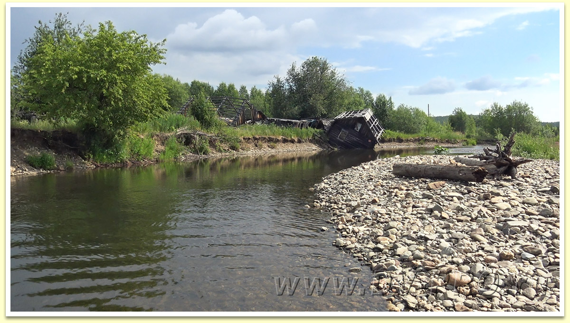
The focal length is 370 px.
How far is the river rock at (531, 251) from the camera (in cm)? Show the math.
Edges: (523, 247), (542, 253)
Actual size ≈ 35.6 cm
Size in pixels = √((542 - 523)² + (253 - 247)²) = 20 px
Depth = focal length × actual size / size in pixels = 370 × 35.6 / 20 = 658.6 cm
